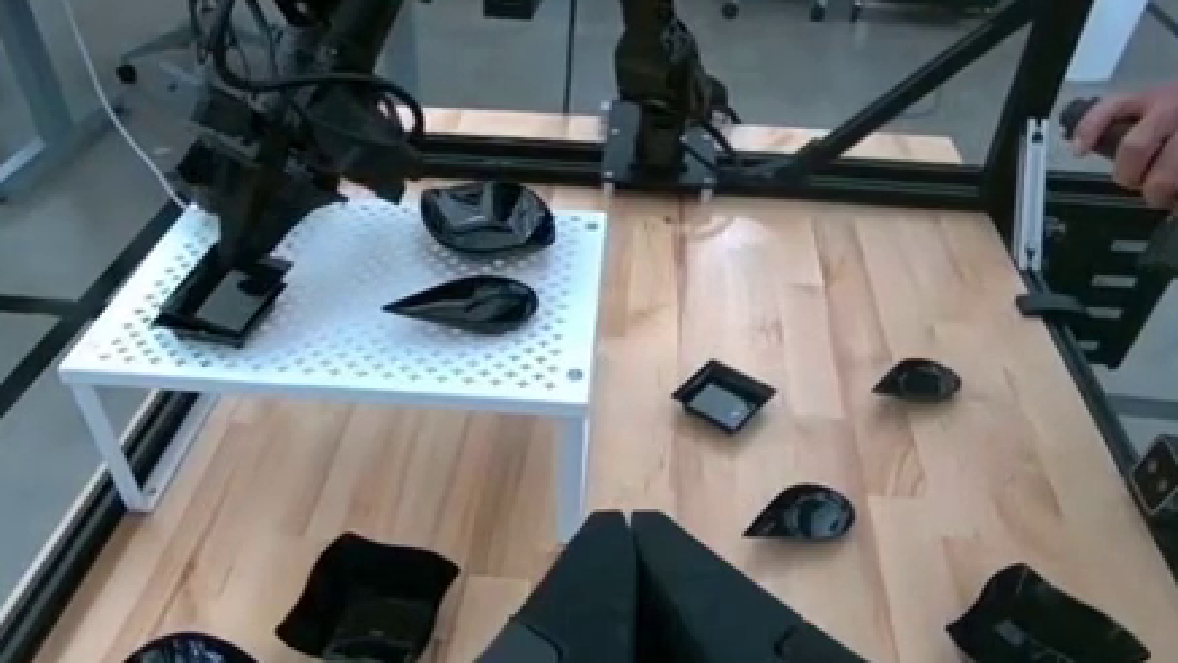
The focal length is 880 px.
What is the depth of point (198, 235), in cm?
61.2
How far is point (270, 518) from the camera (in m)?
0.604
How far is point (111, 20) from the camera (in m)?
3.353
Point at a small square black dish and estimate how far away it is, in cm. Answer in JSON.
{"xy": [723, 397], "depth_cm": 69.4}
